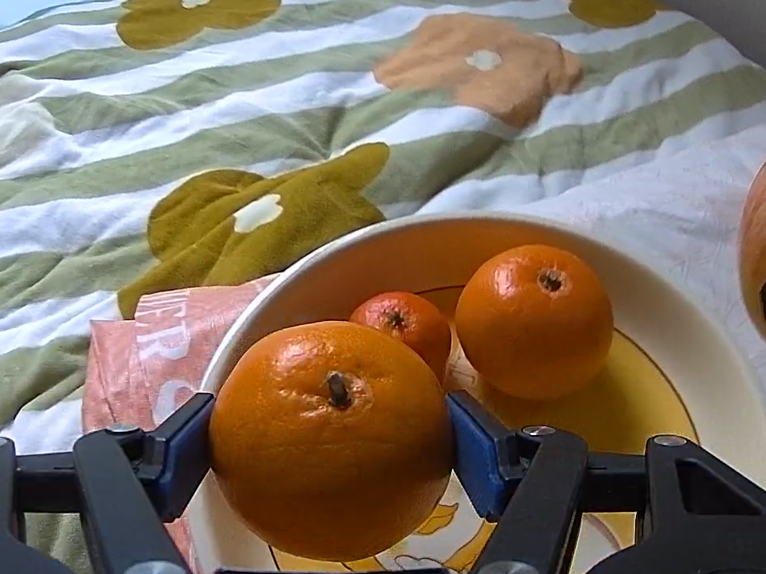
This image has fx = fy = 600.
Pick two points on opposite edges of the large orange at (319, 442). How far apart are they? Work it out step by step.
True size ≈ 5.2 cm
Edges: (212, 456), (450, 427)
Size in the image = √((450 - 212)² + (456 - 427)²) = 240 px
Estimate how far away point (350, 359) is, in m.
0.126
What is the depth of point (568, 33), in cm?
82.4
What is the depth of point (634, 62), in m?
0.747
